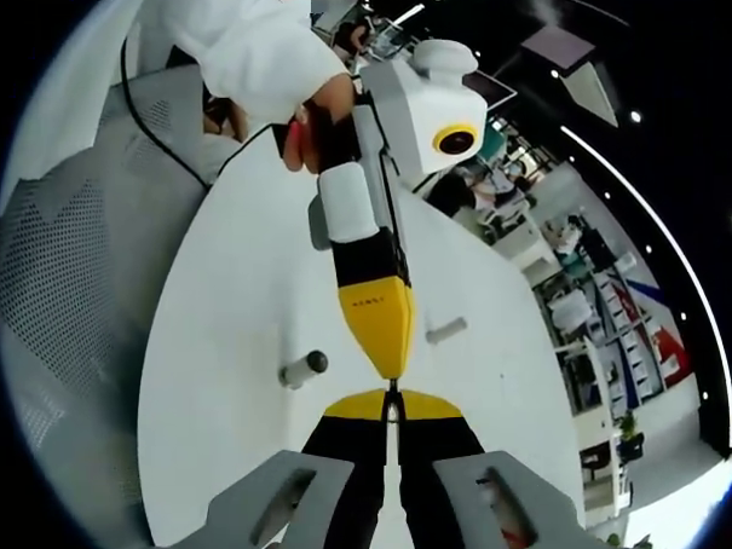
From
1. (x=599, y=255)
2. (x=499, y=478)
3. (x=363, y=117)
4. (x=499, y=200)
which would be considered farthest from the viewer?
(x=599, y=255)

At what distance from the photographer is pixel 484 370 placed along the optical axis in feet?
1.41

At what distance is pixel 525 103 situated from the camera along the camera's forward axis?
1.32m

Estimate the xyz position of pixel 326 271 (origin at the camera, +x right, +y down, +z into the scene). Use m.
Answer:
(-0.052, -0.004, 0.334)

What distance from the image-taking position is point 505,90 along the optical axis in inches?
20.02

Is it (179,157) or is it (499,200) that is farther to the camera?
(499,200)

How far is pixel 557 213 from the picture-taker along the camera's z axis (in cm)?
428.9

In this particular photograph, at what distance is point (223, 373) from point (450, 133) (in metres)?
0.25

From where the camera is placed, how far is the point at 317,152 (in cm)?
12.8

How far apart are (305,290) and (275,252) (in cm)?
6.2

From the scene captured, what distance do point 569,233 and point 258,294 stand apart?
447.2 cm

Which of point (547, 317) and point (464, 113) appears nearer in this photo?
point (464, 113)

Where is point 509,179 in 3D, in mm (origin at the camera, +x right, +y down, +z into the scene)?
(1456, -981, 2196)

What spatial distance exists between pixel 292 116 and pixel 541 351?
3.037 feet

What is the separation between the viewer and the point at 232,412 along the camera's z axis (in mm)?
177

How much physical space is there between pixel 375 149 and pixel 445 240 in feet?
1.81

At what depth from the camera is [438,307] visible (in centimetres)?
44.5

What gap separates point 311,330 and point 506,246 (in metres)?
3.57

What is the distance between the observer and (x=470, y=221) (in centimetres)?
264.7

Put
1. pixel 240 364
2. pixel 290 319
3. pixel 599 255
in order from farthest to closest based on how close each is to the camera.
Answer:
pixel 599 255, pixel 290 319, pixel 240 364

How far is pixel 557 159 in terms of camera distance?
4227 mm

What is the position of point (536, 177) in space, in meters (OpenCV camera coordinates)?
(3.825, -2.239, 4.571)

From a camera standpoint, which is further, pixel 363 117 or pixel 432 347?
pixel 432 347
